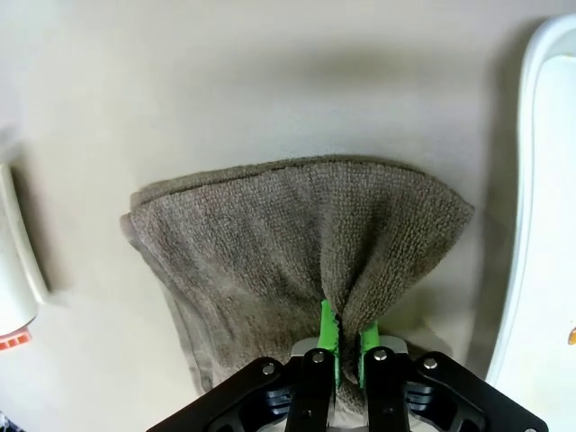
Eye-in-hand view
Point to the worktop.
(225, 72)
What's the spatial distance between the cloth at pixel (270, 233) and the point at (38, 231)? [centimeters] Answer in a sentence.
It comes to 17.2 centimeters.
